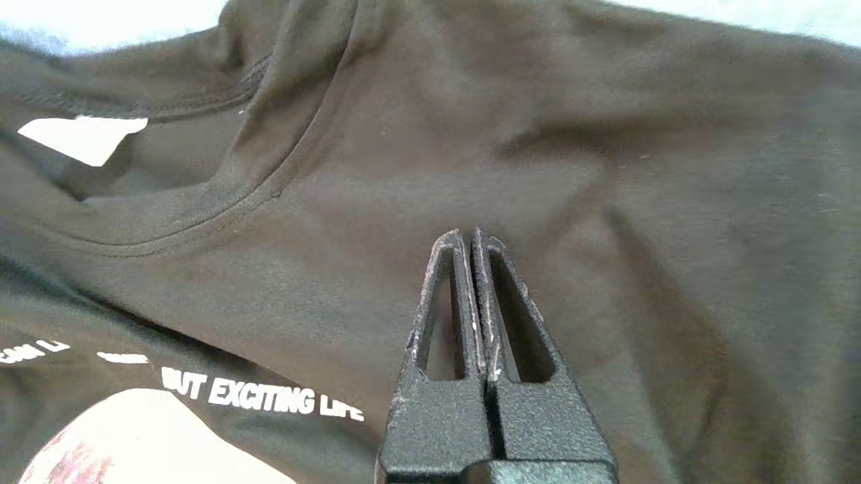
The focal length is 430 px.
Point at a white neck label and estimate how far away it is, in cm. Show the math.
Location: (83, 138)
Endpoints: (81, 162), (83, 115)
Span in pixels = √((83 - 81)² + (162 - 115)²) = 47 px
Actual span ≈ 1.7 cm
Depth = focal length × actual span / span in pixels = 430 × 1.7 / 47 = 15.6 cm
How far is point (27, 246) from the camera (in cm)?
16.2
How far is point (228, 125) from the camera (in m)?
0.149
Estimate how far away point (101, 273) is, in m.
0.158
